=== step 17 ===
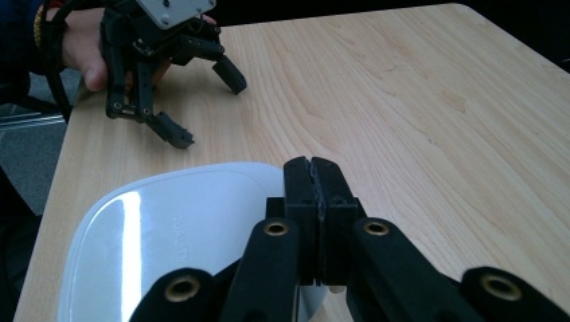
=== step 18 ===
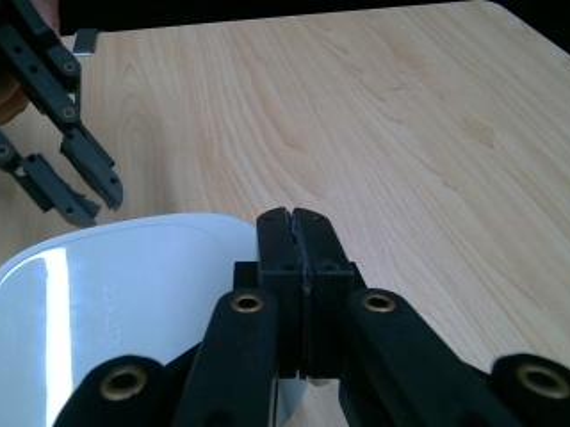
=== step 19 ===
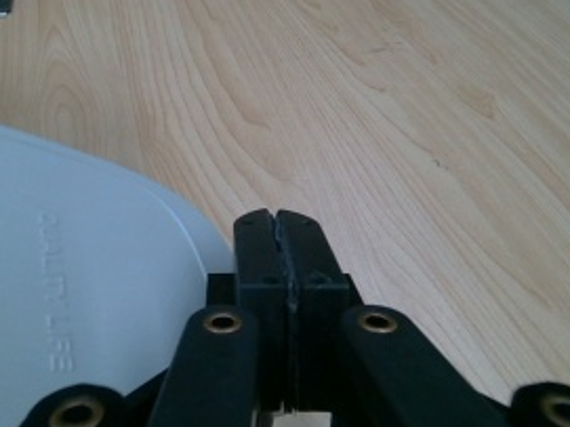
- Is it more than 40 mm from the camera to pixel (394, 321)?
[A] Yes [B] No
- A
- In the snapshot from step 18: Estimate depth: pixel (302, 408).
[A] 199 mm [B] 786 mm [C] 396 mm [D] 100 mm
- A
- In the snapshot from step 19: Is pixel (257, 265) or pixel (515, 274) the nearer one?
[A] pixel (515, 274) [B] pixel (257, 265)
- B
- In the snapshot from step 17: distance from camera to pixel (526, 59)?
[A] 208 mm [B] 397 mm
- B
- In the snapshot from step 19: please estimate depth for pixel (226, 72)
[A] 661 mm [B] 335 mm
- B
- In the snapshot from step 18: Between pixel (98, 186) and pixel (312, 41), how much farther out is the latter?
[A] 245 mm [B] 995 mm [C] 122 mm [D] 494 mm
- A
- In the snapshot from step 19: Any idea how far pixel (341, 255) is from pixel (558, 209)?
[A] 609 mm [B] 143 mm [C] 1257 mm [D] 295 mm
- B
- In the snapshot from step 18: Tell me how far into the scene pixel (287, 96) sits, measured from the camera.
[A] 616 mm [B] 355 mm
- B
